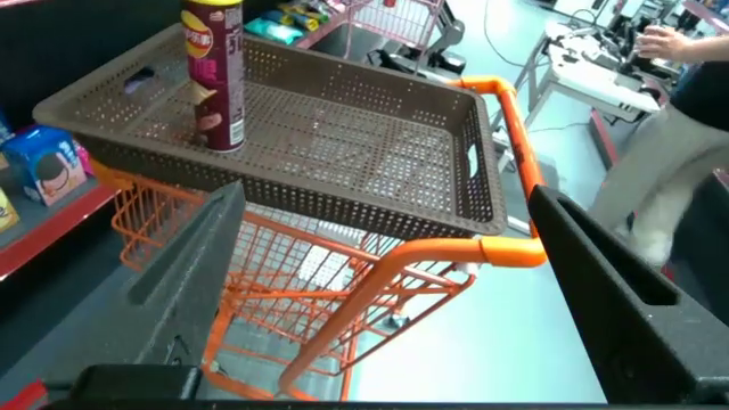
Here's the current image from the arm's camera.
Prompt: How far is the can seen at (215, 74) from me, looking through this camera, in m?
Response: Approx. 0.45 m

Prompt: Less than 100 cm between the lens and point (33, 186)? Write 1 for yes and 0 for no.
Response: 1

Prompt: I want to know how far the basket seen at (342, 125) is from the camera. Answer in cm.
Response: Approx. 62 cm

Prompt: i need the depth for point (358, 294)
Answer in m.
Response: Approx. 0.46 m

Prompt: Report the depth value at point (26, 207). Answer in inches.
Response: Approx. 27 in

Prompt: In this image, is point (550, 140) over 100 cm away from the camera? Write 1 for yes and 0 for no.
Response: 1

